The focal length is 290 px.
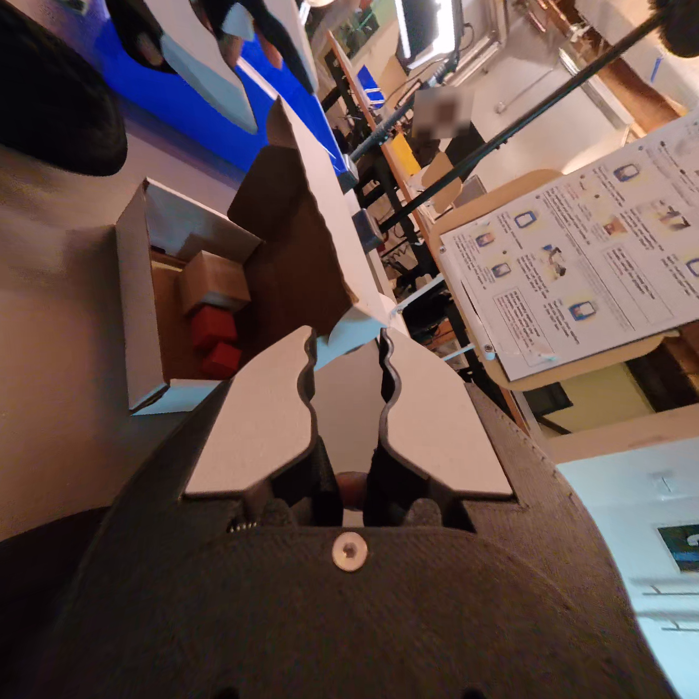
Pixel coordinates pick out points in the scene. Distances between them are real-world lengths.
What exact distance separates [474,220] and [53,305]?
57.0cm

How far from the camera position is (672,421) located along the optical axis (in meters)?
3.777

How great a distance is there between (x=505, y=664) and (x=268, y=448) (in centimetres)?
5.5

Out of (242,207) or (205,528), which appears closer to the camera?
(205,528)

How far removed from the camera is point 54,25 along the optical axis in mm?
260

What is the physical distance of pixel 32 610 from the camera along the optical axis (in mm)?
116

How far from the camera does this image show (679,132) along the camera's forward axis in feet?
1.440

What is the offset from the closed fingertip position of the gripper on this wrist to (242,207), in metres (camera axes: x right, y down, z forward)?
(-0.089, -0.110, 0.099)

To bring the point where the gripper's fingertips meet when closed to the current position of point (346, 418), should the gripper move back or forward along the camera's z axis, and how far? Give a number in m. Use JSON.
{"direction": "forward", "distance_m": 0.221}

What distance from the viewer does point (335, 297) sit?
0.571 ft

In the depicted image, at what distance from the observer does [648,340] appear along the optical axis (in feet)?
1.326

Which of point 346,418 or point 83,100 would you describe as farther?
point 346,418

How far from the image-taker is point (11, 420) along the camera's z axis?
0.145m

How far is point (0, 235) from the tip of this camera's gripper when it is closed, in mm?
213

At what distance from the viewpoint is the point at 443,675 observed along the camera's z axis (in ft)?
0.125

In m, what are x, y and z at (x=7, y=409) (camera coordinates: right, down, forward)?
(-0.170, 0.030, 0.145)

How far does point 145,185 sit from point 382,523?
327 mm

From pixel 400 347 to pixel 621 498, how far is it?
16.259ft

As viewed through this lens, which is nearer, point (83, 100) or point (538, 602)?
point (538, 602)

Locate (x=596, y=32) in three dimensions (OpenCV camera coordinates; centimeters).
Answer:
(257.8, -330.9, 306.5)

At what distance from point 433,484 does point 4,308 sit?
233 mm

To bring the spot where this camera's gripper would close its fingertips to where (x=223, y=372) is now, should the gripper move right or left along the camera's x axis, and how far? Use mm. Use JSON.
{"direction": "left", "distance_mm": 101}

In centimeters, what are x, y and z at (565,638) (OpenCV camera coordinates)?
(3.0, 4.1, 4.1)

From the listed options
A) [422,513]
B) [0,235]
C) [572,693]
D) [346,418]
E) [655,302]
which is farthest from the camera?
[655,302]

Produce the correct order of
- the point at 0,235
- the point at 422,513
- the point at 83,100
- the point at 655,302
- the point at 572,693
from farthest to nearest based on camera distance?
the point at 655,302
the point at 83,100
the point at 0,235
the point at 422,513
the point at 572,693

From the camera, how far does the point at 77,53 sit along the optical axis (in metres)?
0.245
